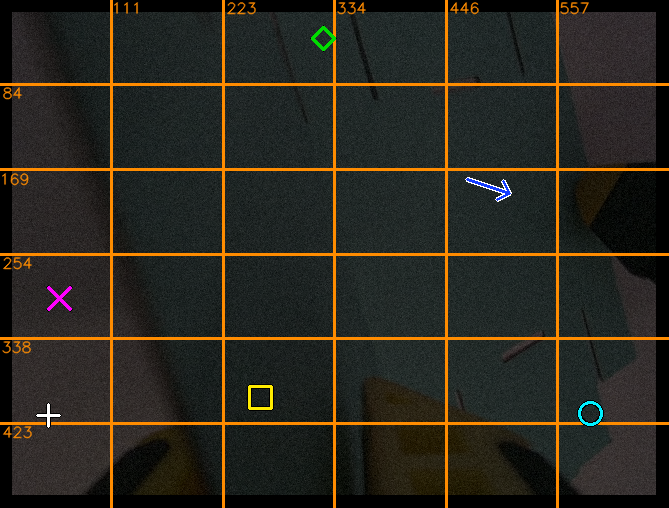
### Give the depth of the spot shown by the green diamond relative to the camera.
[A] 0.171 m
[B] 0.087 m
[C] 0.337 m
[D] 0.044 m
[A] 0.171 m

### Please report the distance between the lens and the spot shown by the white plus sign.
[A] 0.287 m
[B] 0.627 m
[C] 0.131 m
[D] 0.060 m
[C] 0.131 m

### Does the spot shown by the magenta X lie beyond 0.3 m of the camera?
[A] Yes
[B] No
[B] No

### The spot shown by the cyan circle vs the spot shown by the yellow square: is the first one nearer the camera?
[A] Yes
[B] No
[B] No

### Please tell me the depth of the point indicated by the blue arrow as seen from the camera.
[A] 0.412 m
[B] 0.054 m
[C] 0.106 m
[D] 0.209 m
[D] 0.209 m

